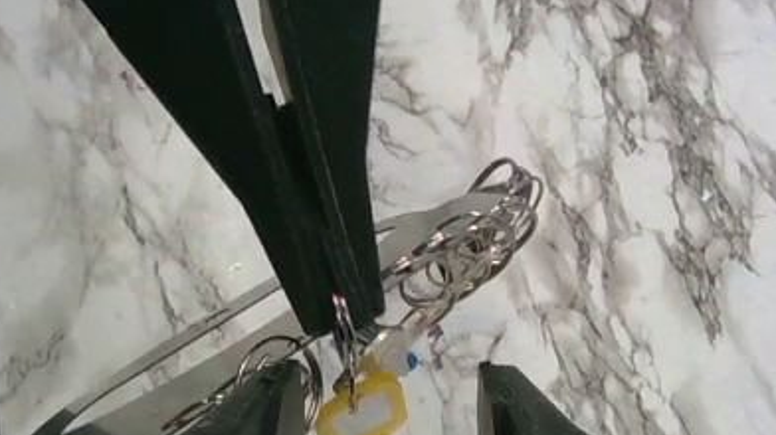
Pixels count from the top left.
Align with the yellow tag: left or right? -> left
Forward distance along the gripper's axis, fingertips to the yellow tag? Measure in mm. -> 8
